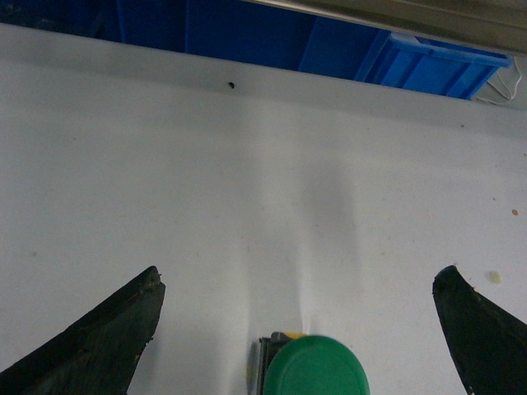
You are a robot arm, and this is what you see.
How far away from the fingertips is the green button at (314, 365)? 3.4 cm
